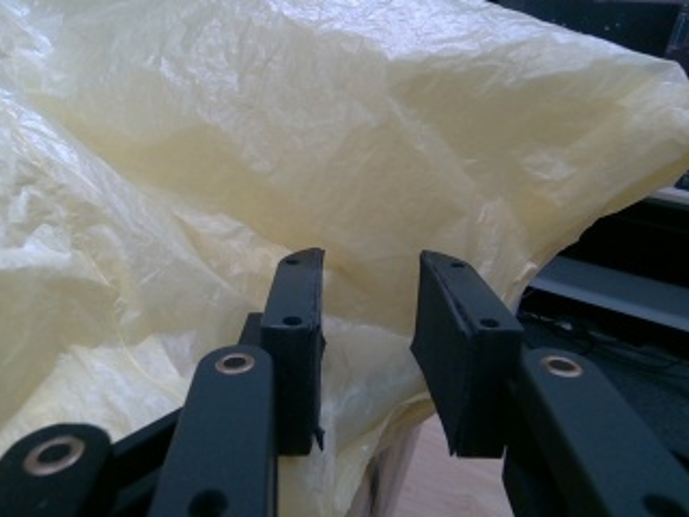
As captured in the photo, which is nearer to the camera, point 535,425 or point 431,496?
point 535,425

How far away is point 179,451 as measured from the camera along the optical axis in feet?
0.176

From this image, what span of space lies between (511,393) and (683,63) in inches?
69.81

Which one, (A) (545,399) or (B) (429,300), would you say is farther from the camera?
(B) (429,300)

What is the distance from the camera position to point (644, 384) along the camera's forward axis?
1.723 metres

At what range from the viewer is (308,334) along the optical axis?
0.078 m

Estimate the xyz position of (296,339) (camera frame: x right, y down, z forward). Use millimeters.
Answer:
(-8, 13, 77)

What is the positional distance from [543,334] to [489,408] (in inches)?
80.86

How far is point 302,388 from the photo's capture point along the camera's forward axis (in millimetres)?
79

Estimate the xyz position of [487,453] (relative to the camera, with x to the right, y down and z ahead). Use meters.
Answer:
(0.026, 0.035, 0.086)

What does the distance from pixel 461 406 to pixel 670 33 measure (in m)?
1.780

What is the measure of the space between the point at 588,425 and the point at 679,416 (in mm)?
1924

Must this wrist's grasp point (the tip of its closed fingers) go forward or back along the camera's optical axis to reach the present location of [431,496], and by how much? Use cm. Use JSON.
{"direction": "forward", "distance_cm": 26.6}

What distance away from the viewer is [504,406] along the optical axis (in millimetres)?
80

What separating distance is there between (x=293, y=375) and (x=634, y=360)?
214.9 cm

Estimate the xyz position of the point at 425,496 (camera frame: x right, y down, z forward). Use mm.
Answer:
(65, 192, 378)

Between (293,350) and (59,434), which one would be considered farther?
(293,350)

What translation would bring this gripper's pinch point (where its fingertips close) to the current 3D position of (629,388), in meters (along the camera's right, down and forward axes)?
(1.009, 0.457, 1.572)

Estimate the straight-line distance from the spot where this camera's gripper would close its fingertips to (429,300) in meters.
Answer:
0.015

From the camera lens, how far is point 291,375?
0.258 ft

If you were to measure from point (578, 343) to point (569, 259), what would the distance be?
1.227ft

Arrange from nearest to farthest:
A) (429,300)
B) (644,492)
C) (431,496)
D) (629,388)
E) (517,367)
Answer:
(644,492), (517,367), (429,300), (431,496), (629,388)

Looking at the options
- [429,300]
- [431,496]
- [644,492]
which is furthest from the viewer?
[431,496]

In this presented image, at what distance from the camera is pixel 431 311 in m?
0.103

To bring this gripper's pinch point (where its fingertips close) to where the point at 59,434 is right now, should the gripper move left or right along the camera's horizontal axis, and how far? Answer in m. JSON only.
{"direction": "left", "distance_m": 0.041}

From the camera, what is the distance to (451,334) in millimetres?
87

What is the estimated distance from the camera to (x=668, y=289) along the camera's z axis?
164.9 centimetres
